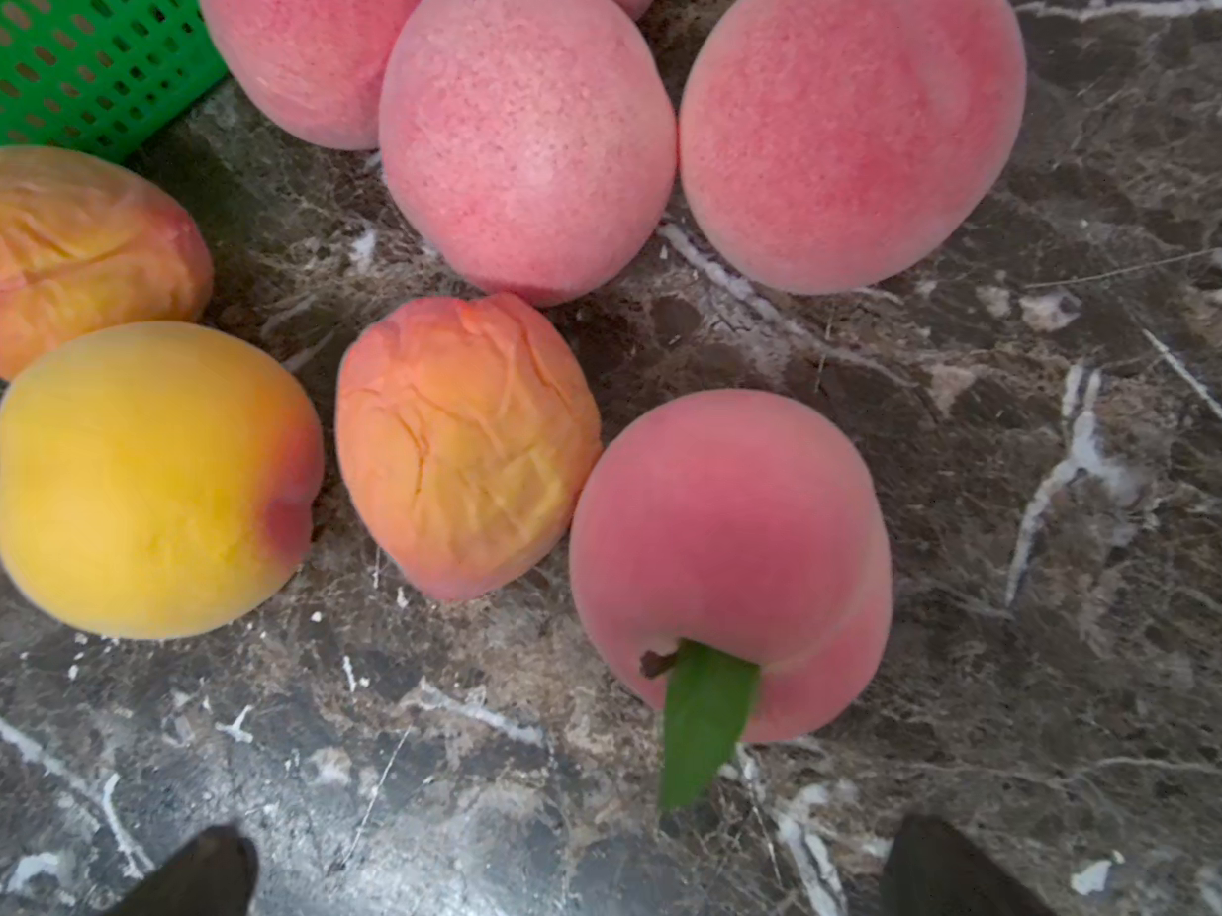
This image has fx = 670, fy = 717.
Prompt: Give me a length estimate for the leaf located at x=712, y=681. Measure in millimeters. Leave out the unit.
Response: 32

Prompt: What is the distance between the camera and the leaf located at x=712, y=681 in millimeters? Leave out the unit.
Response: 136

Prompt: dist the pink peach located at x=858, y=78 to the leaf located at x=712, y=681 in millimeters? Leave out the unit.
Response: 124

